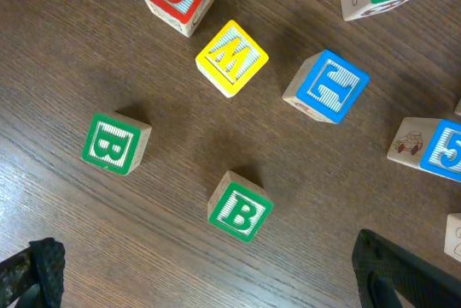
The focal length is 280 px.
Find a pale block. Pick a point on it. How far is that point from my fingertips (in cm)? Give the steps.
Where the fingertips would meet: at (197, 252), depth ≈ 9.5 cm
Pale block: at (458, 239), depth ≈ 18.5 cm
Ahead = object depth - fingertip depth = 18.5 - 9.5 = 9.0 cm
Right of the fingertips ≈ 17.6 cm
Down from the fingertips ≈ 2.3 cm
Straight-line distance = sqrt(ahead^2 + right^2 + down^2) = sqrt(9.0^2 + 17.6^2 + 2.3^2) = 19.9 cm
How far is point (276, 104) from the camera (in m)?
0.186
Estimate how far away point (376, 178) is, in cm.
19.2
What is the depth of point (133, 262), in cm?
21.0
